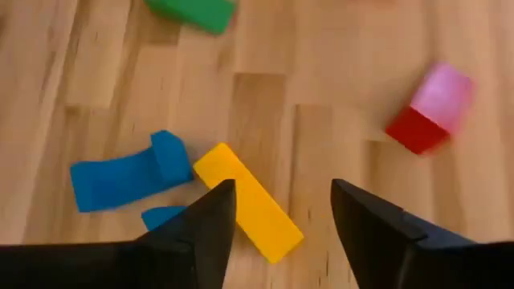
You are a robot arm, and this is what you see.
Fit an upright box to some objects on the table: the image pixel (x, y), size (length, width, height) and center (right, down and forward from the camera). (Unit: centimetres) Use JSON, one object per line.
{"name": "red block", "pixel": [434, 113], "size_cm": [5.9, 2.9, 2.5], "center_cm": [11.0, -2.4, 15.9]}
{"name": "blue block", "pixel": [112, 184], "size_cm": [6.4, 3.2, 2.9], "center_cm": [-7.3, 1.7, 16.4]}

